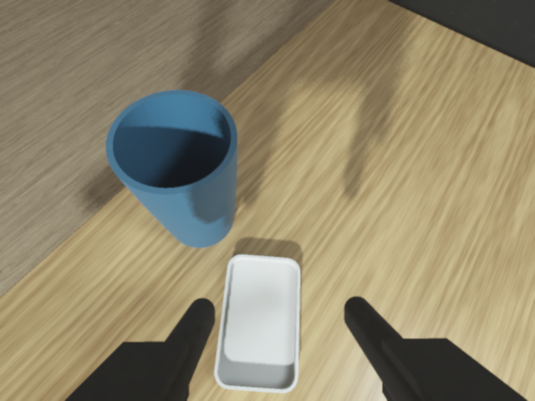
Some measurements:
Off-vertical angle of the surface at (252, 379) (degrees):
90
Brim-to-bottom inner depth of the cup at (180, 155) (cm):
9.9
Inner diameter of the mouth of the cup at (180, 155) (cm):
5.8
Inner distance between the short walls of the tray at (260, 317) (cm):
8.1
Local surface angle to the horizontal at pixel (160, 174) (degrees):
86
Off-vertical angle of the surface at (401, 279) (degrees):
90
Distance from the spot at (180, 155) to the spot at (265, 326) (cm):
13.2
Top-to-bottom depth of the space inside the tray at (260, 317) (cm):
0.8
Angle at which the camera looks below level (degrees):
64
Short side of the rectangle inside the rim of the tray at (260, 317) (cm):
4.9
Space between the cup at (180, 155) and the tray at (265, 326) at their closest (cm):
1.8
